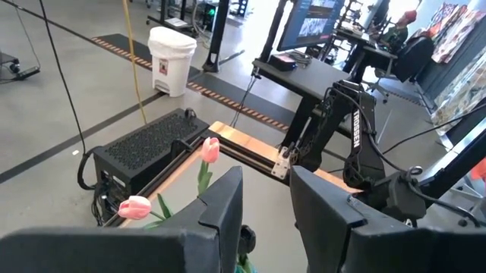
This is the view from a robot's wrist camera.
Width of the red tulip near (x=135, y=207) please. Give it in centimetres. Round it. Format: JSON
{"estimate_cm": 4}
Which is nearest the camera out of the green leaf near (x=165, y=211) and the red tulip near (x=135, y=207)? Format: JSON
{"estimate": "red tulip"}
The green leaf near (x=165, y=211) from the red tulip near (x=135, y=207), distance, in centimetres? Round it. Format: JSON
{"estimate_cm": 8}
